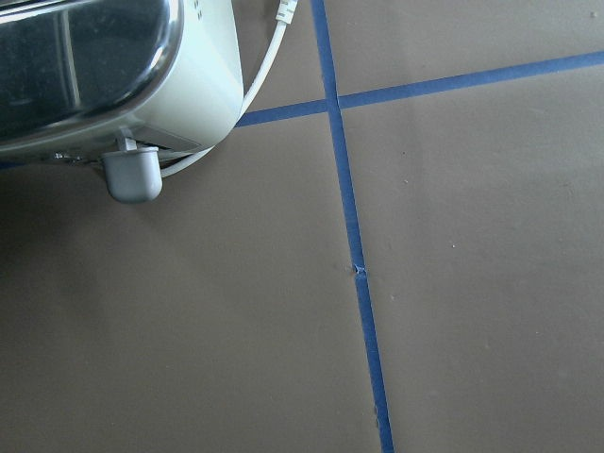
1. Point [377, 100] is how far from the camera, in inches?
about 13.2 inches
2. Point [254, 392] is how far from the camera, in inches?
about 14.1 inches
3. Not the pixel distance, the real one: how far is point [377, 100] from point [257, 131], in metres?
about 0.095 metres
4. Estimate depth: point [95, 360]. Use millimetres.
about 358 millimetres
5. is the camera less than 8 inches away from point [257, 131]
no
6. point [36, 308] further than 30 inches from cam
no
